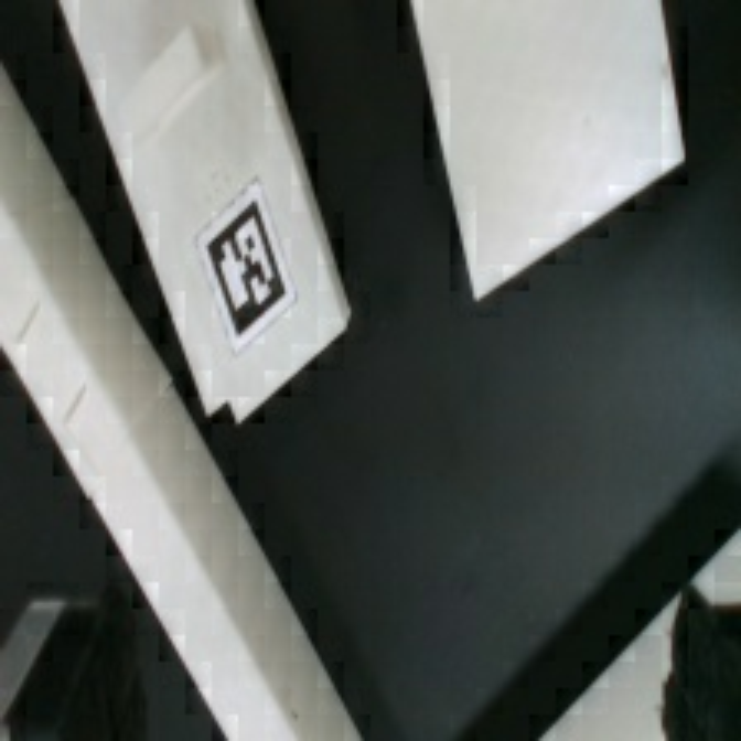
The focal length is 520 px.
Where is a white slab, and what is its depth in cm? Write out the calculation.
Position in the image: (554, 114)
Endpoints: (446, 149), (673, 103)
Apparent span = √((673 - 446)² + (149 - 103)²) = 232 px
True span ≈ 5.9 cm
Depth = focal length · true span / apparent span = 520 · 5.9 / 232 = 13.2 cm
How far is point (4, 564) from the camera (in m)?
0.217
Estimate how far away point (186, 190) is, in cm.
17.2
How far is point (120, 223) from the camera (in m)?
0.188
